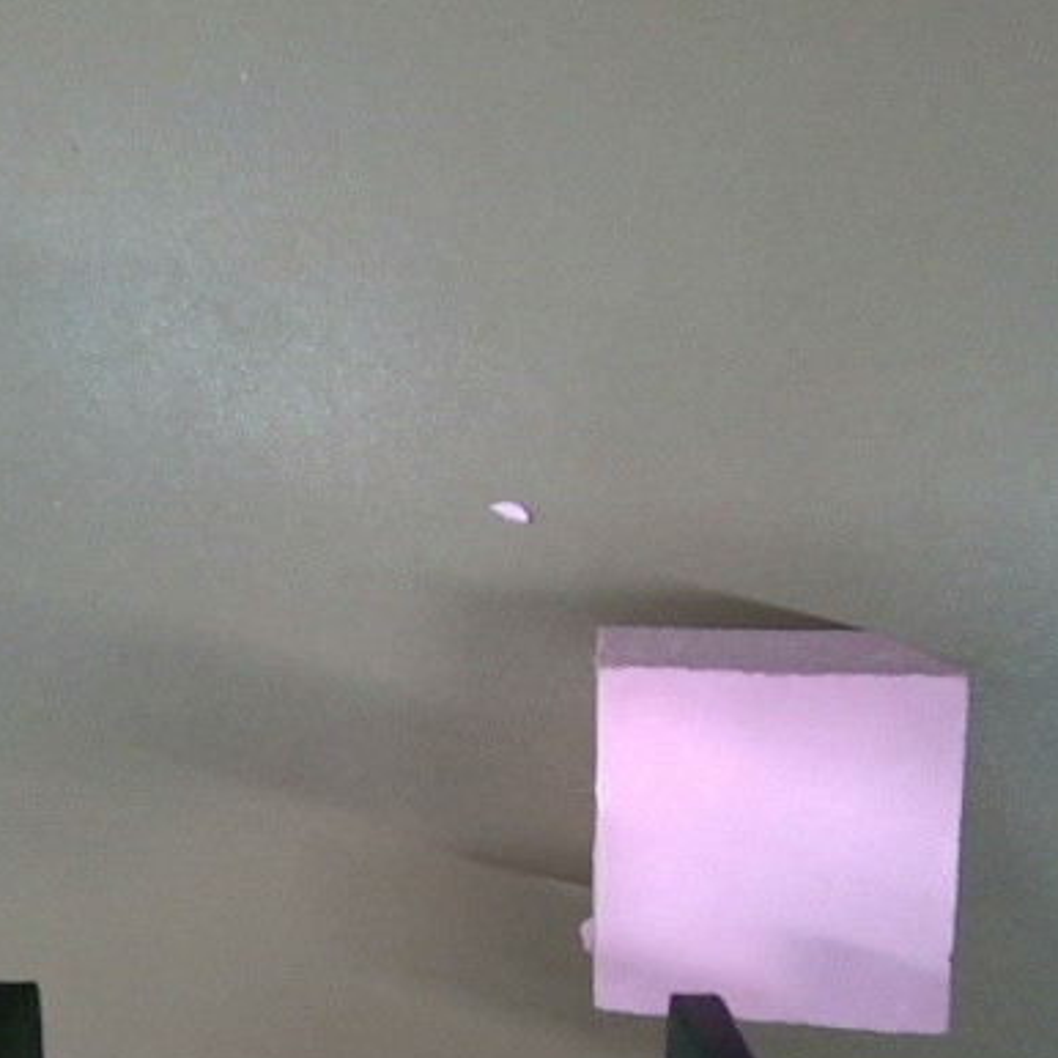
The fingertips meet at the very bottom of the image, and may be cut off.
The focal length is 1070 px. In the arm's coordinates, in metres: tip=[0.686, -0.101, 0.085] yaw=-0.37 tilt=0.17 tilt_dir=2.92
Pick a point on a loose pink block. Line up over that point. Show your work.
Loose pink block: at (777, 840)
Spot straight below the gripper: (441, 864)
Error right in the image ≈ 0.066 m
Error up in the image ≈ 0.027 m
Image right, in the arm's axes = (cos(yaw), sin(yaw)) = (cos(-0.37), sin(-0.37)) = (0.932, -0.362)
Image up, in the arm's axes = (-sin(yaw), cos(yaw)) = (0.362, 0.932)
Move = error right · image right + error up · image up = 0.066 · (0.932, -0.362) + 0.027 · (0.362, 0.932) = (0.071, 0.001) m
Goal = tip + move = (0.686, -0.101) + (0.071, 0.001) = (0.757, -0.100) m
Distance to move = √(0.071² + 0.001²) = 0.071 m
Already lined up (within 0.02 m)? 0.071 ≥ 0.02, so no
